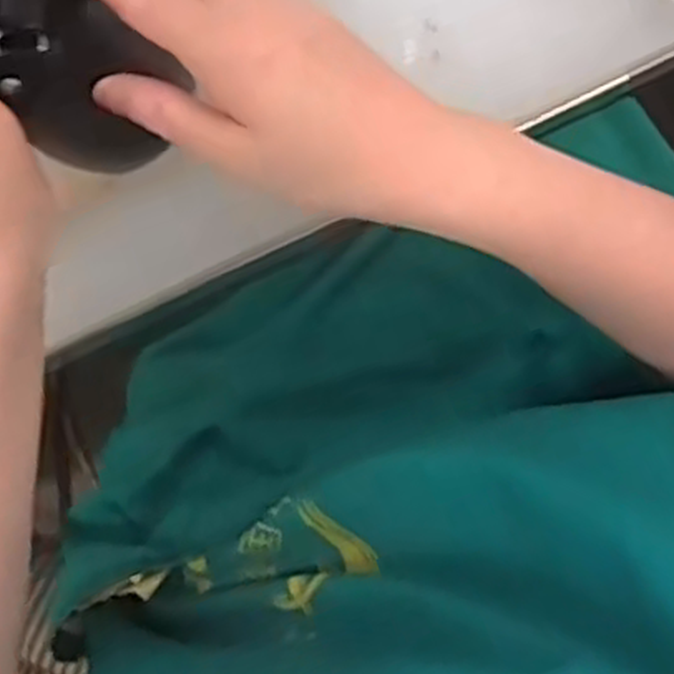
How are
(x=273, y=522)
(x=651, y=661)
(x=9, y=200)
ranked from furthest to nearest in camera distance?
(x=273, y=522) > (x=9, y=200) > (x=651, y=661)

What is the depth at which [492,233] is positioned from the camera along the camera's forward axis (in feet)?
1.06

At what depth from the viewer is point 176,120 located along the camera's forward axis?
12.19 inches

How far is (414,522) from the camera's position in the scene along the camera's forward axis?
38.4cm

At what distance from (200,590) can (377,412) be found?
0.412 ft

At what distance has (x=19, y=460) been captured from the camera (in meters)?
0.34

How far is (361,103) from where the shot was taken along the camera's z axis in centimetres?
29.7

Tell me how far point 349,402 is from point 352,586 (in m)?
0.15

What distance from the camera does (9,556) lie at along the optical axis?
1.151 feet

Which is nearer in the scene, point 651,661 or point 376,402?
point 651,661

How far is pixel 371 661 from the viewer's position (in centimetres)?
29.8

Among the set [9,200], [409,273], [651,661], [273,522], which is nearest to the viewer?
[651,661]

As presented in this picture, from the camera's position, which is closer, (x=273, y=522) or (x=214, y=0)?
(x=214, y=0)

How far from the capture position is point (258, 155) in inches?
12.12

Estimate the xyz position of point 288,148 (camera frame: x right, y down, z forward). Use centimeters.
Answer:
(-1.7, -6.4, 30.5)

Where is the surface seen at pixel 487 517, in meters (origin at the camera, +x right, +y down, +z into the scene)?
(0.055, 0.063, 0.357)

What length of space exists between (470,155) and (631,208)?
7.0 cm

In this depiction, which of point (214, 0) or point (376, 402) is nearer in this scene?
point (214, 0)

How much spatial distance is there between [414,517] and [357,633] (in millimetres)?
68

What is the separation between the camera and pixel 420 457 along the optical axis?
1.240 ft

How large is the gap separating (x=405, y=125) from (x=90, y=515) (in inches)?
12.01

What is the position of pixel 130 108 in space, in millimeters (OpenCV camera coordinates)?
(-72, -80, 313)

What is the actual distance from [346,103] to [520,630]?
167mm
